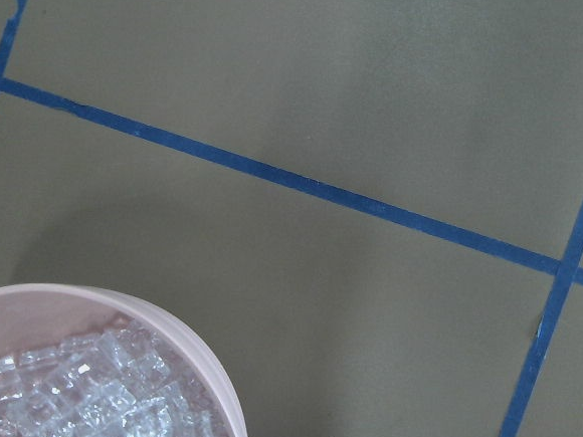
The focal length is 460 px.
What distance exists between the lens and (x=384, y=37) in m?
0.296

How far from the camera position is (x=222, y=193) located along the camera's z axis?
12.21 inches

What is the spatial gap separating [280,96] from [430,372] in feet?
0.662

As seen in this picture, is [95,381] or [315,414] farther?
[315,414]

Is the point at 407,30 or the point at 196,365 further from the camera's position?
the point at 407,30

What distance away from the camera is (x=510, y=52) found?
28.7cm

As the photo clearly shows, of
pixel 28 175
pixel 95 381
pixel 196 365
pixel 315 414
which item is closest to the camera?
pixel 196 365

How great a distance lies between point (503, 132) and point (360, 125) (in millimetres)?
89

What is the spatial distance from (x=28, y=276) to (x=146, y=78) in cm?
16.1

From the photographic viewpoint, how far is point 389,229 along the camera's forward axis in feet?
0.975

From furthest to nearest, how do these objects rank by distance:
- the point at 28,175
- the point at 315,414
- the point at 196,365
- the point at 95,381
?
the point at 28,175
the point at 315,414
the point at 95,381
the point at 196,365

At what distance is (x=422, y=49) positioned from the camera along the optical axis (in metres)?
0.293

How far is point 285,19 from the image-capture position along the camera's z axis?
11.94 inches

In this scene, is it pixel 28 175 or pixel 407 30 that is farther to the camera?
pixel 28 175

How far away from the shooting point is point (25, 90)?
0.326 meters

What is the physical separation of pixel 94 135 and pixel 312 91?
0.498 ft

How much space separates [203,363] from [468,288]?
16.9 centimetres

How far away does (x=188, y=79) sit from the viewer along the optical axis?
312 millimetres

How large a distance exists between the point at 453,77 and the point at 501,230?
0.101 m

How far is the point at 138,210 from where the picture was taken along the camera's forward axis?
31.7 cm

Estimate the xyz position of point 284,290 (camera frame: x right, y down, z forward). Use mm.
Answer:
(-4, 47, 306)

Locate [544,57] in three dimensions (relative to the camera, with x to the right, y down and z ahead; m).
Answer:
(0.157, -0.100, 0.284)

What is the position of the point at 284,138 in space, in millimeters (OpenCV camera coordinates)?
(-4, -53, 305)
